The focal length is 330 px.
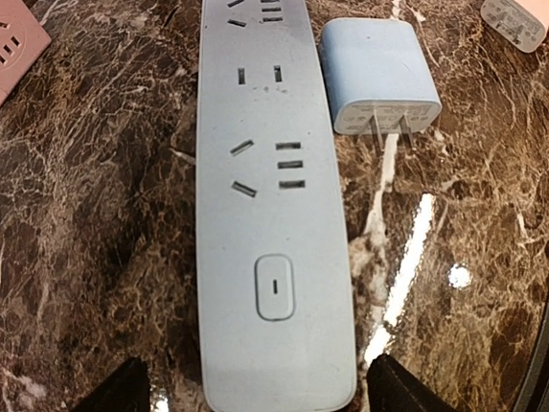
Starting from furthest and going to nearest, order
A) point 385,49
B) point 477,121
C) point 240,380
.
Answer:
point 477,121 → point 385,49 → point 240,380

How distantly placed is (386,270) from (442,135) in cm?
6.6

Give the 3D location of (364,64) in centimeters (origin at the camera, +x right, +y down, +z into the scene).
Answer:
(3.4, -5.2, 11.1)

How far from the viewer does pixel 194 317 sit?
11.2 centimetres

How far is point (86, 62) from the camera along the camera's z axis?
145 mm

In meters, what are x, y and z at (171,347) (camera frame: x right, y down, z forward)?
(-0.037, 0.052, 0.109)

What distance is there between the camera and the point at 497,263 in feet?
0.383

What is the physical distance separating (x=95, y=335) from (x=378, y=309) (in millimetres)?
110

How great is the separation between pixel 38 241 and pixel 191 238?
73 millimetres

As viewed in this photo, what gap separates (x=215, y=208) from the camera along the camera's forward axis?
0.095 m

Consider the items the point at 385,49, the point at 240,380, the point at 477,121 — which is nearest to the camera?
the point at 240,380

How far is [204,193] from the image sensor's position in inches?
3.78

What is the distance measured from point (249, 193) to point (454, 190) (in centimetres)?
8.9

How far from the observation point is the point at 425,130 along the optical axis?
0.133 meters

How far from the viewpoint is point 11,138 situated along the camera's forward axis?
13.4 centimetres

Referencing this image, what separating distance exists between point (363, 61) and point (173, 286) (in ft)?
0.357

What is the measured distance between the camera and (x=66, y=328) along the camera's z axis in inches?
4.32

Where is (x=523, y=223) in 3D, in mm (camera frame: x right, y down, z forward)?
(114, 8, 121)

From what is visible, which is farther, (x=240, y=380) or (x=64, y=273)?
(x=64, y=273)

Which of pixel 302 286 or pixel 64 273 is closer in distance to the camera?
pixel 302 286

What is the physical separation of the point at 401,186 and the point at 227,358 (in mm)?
91

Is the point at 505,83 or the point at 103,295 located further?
the point at 505,83

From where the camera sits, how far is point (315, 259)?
0.298 ft
